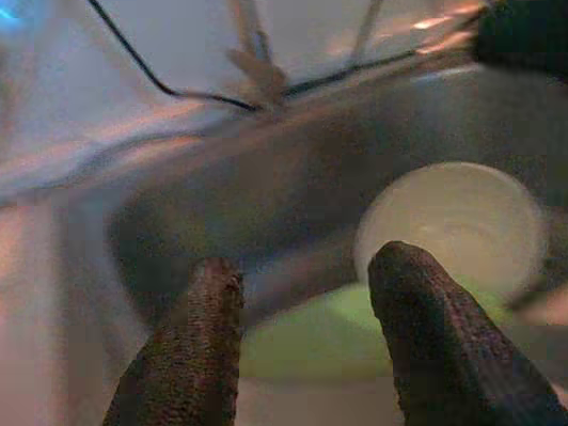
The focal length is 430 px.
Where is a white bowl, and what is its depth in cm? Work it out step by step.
Pixel: (467, 213)
Endpoints: (365, 215), (545, 238)
Apparent size = √((545 - 365)² + (238 - 215)²) = 181 px
True size ≈ 16.3 cm
Depth = focal length × true size / apparent size = 430 × 16.3 / 181 = 38.7 cm
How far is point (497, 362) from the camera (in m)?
0.06
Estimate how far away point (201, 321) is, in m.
0.07
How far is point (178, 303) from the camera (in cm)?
7.9
